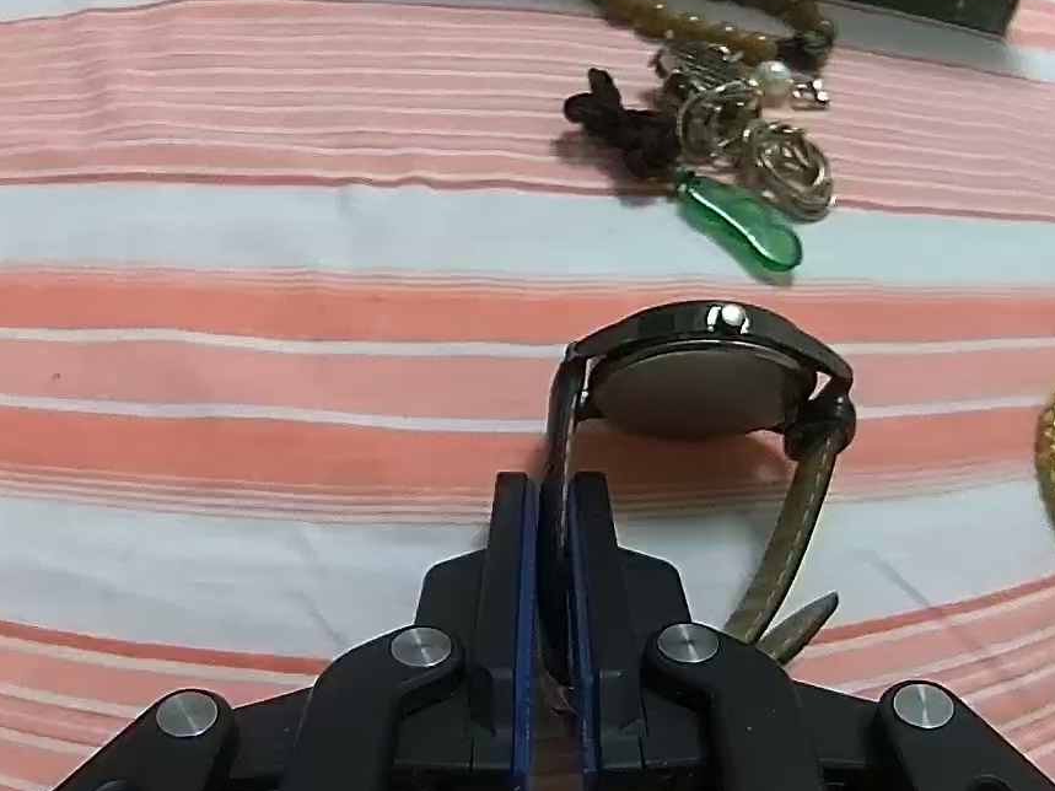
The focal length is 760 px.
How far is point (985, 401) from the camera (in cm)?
15.9
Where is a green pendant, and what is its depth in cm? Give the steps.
Position in the image: (749, 229)
Endpoints: (682, 175), (798, 264)
Size in the image = √((798 − 682)² + (264 − 175)²) = 146 px
Real size ≈ 3.6 cm
Depth = focal length × real size ÷ size in the image = 760 × 3.6 ÷ 146 = 18.7 cm
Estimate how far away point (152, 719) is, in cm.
6.1
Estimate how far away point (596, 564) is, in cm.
9.2
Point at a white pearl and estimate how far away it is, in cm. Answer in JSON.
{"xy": [778, 85], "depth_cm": 21.4}
